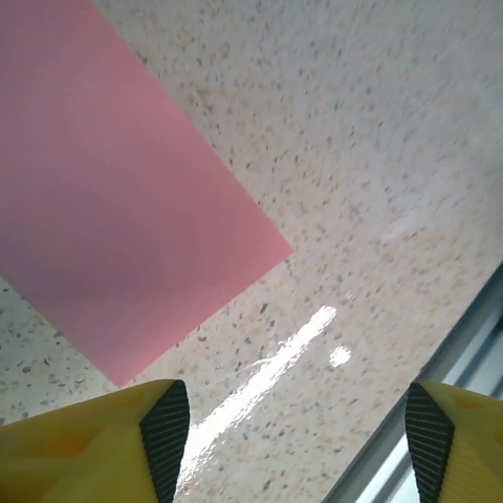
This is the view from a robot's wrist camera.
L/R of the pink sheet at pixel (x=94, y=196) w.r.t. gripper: left
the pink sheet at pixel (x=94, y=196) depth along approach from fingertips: 9.7 centimetres
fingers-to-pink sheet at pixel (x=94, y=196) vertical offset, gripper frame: up 1.4 centimetres
